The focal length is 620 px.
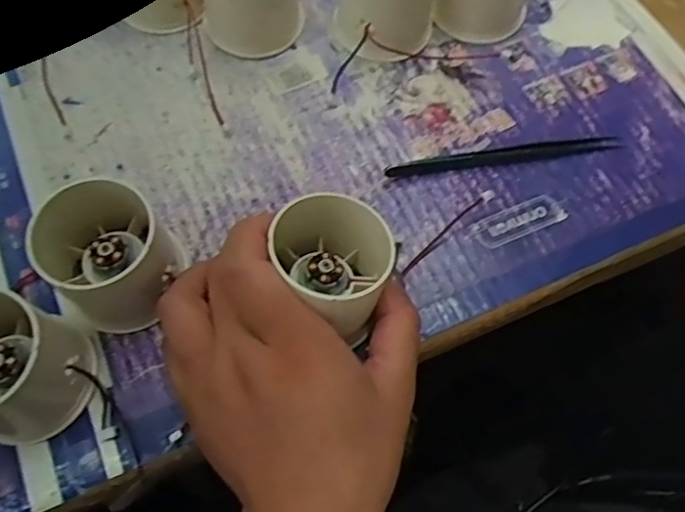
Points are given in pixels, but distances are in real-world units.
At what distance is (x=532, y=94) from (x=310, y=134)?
126 mm

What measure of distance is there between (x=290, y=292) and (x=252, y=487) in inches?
2.86

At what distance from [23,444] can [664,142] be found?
1.133 ft

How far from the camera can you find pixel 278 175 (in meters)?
0.321

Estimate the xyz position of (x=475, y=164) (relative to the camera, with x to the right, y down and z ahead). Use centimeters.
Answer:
(6.9, -4.8, 32.4)

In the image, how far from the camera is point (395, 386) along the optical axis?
252mm

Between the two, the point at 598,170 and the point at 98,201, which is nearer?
the point at 98,201

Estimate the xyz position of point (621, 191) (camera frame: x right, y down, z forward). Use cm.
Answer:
(14.4, -3.3, 31.9)

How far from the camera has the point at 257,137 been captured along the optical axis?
1.078 feet

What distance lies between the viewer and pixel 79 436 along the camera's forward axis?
25.8cm

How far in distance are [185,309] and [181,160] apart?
0.103m

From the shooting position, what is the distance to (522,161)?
1.068 feet

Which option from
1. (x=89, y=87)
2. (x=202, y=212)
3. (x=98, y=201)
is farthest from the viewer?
(x=89, y=87)

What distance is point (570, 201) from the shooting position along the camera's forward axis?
315mm

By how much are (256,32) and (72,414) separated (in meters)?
0.226

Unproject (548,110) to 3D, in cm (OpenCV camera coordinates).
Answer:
(11.3, -8.0, 34.1)

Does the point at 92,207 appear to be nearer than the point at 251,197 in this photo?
Yes

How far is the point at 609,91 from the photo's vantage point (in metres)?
0.346

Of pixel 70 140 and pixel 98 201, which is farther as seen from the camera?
pixel 70 140

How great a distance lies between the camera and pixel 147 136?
32.8 cm

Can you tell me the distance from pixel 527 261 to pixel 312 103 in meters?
0.142

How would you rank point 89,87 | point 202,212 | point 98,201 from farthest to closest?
point 89,87 > point 202,212 > point 98,201

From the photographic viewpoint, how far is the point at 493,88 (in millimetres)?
345
